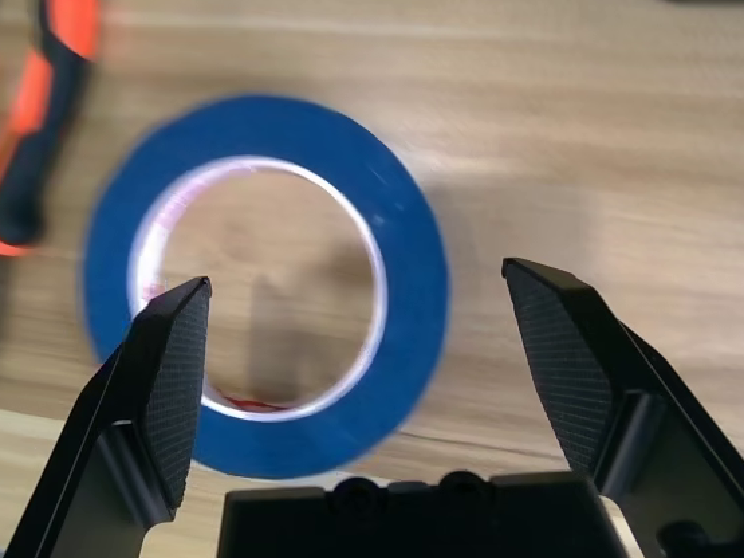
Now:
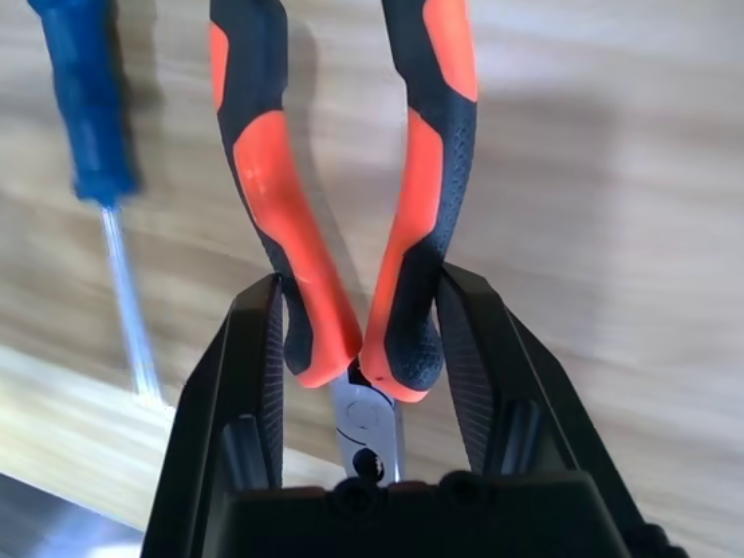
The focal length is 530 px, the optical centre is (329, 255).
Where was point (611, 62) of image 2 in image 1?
[149, 17]
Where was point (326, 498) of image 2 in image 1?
on the gripper
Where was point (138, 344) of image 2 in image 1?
out of view
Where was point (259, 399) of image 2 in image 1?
on the gripper
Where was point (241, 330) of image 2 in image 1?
on the gripper
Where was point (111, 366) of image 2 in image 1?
out of view
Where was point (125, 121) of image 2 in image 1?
out of view
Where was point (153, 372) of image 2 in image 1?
out of view
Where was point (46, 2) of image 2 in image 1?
out of view
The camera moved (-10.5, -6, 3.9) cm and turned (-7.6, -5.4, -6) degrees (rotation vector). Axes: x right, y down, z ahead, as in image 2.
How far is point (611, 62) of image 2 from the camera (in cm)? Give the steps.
Match in image 1: (149, 17)
Lens distortion: small
With the camera's turn undone = (149, 17) rotated by (7.6, 5.4, 6) degrees = (223, -82)
Shift in x = 223 − 611 = -388 px
Pixels from centre = 223 − 329 = -106 px
Depth = (focal length × move right − pixels from centre × move ahead) / shift = (530 × (-10.5) − (-106) × 3.9) / (-388) = (-5565 − (-413.4)) / (-388) = -5151.6 / (-388) = 13.3 cm
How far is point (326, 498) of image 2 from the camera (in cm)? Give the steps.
Match in image 1: it moves with the camera, so can't triangulate
Depth by eye ≈ 6.4 cm
